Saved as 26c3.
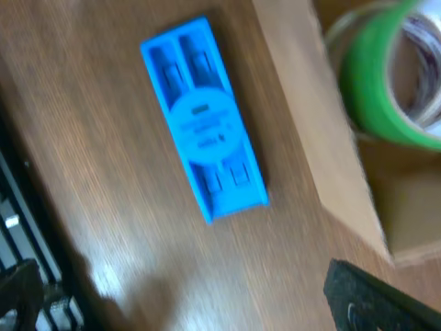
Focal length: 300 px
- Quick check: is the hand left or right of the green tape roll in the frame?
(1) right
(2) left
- (2) left
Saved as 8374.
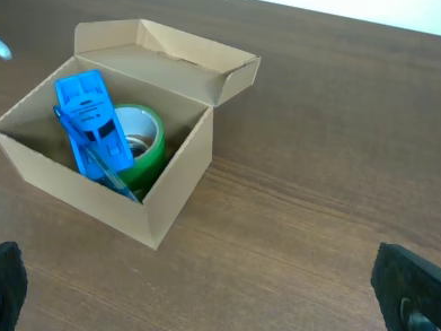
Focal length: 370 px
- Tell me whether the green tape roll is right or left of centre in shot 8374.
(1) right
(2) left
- (2) left
